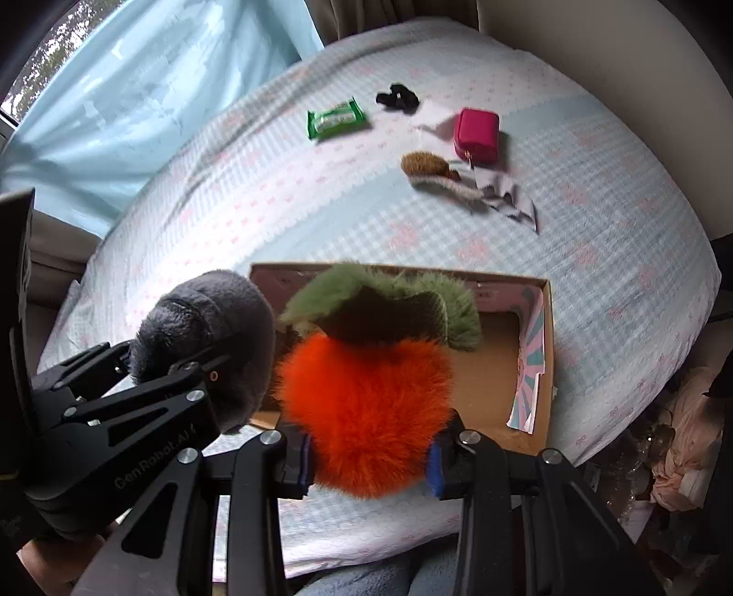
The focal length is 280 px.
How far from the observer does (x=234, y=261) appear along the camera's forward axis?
1.409 ft

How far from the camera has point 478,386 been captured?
0.964 ft

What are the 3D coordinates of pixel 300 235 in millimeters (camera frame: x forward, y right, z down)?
(409, -101, -118)

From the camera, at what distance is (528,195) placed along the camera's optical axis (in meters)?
0.321

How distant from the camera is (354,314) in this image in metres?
0.080

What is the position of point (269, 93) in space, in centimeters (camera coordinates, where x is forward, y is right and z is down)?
(48.5, -23.4, -52.2)

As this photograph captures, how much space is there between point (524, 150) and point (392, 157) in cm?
22.2

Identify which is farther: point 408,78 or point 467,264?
point 408,78

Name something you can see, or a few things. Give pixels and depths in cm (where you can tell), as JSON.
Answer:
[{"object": "grey plush", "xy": [206, 330], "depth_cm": 12.1}, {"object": "blue curtain", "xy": [138, 92]}, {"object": "box", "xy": [534, 362], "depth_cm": 22.9}]

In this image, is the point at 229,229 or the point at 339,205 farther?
the point at 229,229

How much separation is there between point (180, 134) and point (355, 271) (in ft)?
3.591

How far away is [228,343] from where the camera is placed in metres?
0.130

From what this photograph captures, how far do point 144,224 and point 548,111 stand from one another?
98.8cm

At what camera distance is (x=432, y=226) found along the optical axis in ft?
1.188

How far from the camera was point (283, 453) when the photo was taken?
73mm

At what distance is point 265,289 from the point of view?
0.316 m

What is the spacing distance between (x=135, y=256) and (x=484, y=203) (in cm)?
78.8

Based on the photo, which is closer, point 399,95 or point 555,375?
point 555,375
